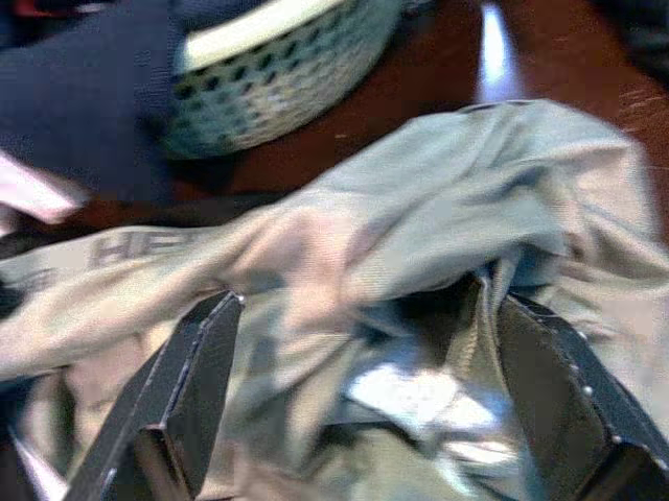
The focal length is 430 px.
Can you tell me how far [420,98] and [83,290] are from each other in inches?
7.90

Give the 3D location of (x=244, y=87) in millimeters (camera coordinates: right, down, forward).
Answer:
(-40, -69, 181)

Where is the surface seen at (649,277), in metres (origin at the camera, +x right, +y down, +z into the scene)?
(0.089, 0.008, 0.122)

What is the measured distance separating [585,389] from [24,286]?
0.183 meters

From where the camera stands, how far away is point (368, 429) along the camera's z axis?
0.128m

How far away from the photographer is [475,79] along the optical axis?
25.0cm

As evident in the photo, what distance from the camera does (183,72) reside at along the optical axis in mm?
143

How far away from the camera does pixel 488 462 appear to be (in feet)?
0.379

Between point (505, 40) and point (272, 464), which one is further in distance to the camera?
point (505, 40)

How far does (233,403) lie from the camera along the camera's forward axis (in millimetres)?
119

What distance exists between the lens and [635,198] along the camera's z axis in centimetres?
13.1

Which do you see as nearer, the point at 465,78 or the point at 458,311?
the point at 458,311

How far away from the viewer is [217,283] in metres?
0.130

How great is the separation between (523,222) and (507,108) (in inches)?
2.50

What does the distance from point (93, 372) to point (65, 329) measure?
0.017 meters

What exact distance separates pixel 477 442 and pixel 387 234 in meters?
0.062

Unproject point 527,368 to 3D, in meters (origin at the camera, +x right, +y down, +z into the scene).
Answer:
(0.041, 0.026, 0.093)

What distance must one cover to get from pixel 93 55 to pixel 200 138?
0.238 feet

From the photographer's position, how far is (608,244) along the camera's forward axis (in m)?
0.123

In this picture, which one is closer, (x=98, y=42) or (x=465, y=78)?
(x=98, y=42)

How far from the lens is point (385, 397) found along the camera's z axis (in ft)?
0.402
